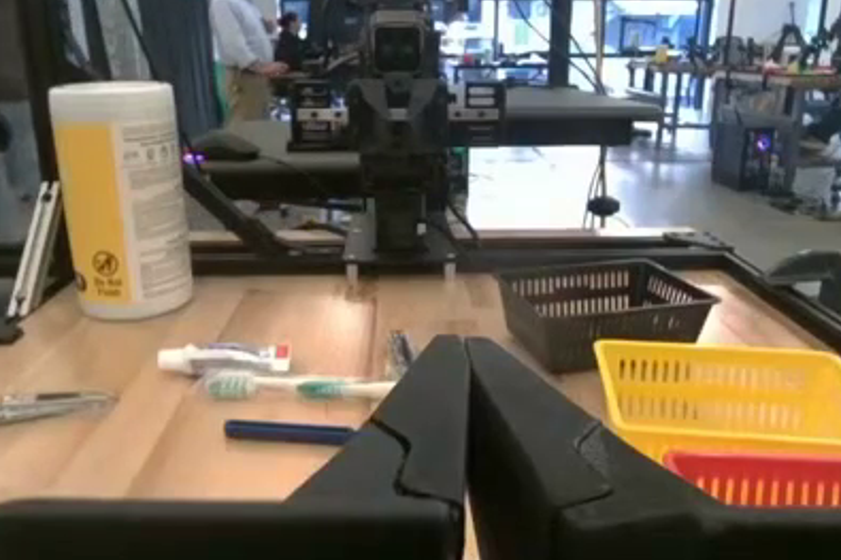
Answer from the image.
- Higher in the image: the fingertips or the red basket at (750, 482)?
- The fingertips
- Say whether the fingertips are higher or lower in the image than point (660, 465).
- Higher
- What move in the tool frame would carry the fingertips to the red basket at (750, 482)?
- 15.5 centimeters right; 16.7 centimeters down; 17.5 centimeters forward
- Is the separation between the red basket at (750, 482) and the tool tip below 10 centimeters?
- No
